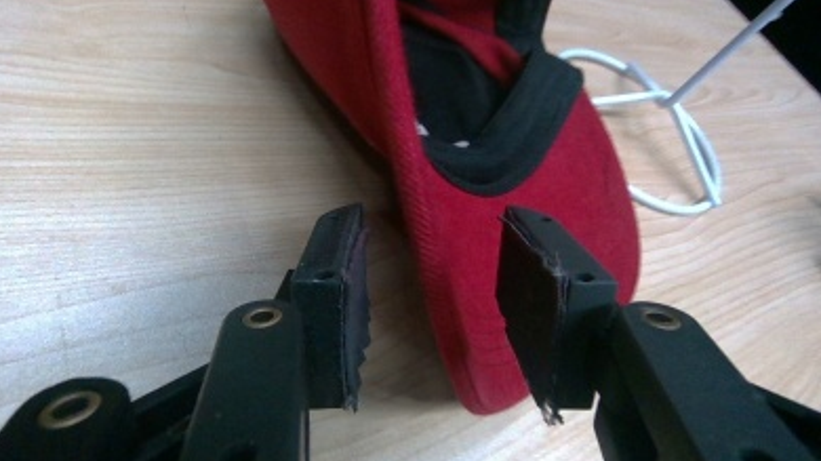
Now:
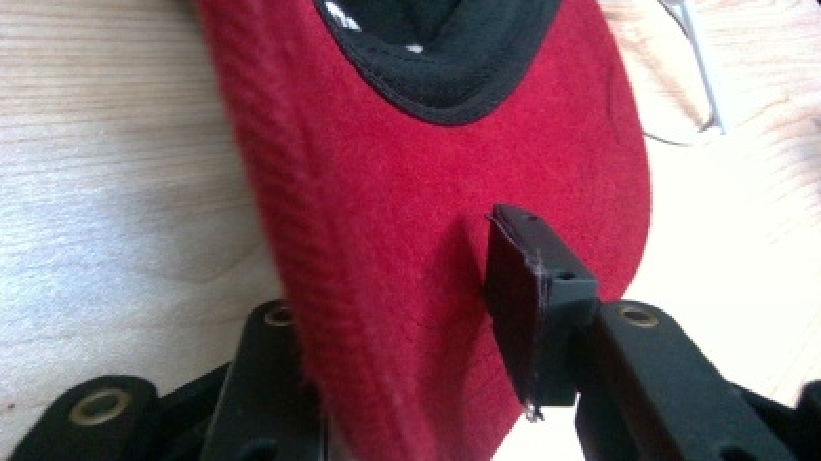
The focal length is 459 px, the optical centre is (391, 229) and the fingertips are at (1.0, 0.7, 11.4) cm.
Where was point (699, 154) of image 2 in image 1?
[693, 223]
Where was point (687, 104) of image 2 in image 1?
[684, 182]
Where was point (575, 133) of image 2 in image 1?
[579, 204]
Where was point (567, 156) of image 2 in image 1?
[572, 220]
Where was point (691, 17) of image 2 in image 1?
[680, 116]
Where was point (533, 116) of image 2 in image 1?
[547, 191]
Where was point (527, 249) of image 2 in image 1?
[544, 251]
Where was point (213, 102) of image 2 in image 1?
[335, 177]
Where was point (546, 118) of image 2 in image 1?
[557, 193]
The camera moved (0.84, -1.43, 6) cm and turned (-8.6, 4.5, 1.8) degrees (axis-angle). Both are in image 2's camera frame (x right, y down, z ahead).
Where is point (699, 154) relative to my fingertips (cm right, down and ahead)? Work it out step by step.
Match in image 1: (693, 223)
Lens distortion: small
With the camera's turn undone = (693, 223) rotated by (8.6, -4.5, -1.8) degrees = (646, 147)
Parallax in x = 646 - 699 = -53 px
Pixels from centre = 646 - 391 = 255 px
Depth = (focal length × move right - pixels from centre × move ahead) / parallax = (459 × 0.84 - 255 × 6) / (-53) = (385.56 - 1530) / (-53) = -1144.44 / (-53) = 21.6 cm
Right of the camera ≈ 14.7 cm
Down from the camera ≈ -3.6 cm
Offset = (right, down, depth) - fingertips = (14.7, -3.6, 21.6) - (1.0, 0.7, 11.4) = (13.7, -4.3, 10.2) cm
Between the fingers? no
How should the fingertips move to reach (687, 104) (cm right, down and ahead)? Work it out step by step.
Match in image 1: (684, 182)
Lens distortion: small
With the camera's turn undone = (684, 182) rotated by (8.6, -4.5, -1.8) degrees = (640, 106)
Parallax in x = 640 - 687 = -47 px
Pixels from centre = 640 - 391 = 249 px
Depth = (focal length × move right - pixels from centre × move ahead) / parallax = (459 × 0.84 - 249 × 6) / (-47) = (385.56 - 1494) / (-47) = -1108.44 / (-47) = 23.6 cm
Right of the camera ≈ 15.3 cm
Down from the camera ≈ -6.6 cm
Offset = (right, down, depth) - fingertips = (15.3, -6.6, 23.6) - (1.0, 0.7, 11.4) = (14.3, -7.3, 12.2) cm
Between the fingers? no
